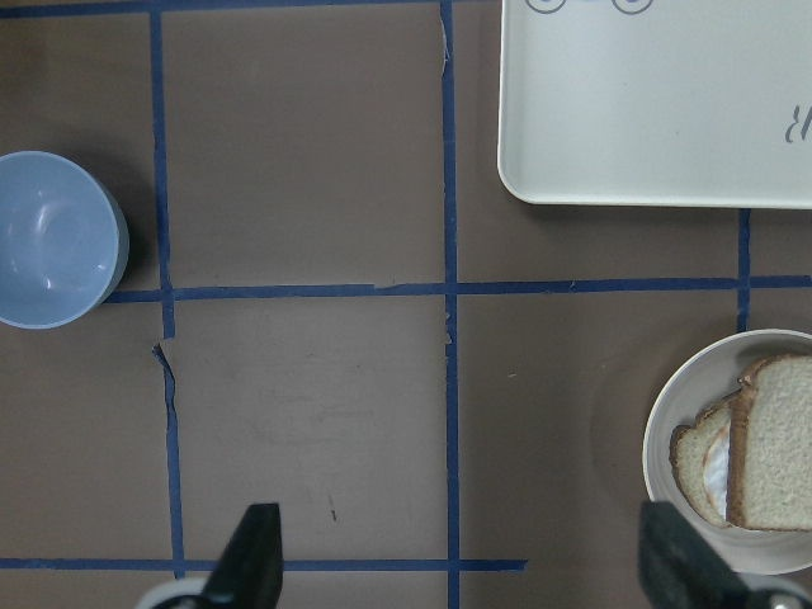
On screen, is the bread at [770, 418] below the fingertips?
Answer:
No
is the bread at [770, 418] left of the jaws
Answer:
No
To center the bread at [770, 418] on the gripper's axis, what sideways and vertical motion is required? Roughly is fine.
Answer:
0.27m right, 0.06m down
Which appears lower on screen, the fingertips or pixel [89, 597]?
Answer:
Pixel [89, 597]
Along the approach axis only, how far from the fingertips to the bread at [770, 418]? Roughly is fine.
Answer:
0.28m
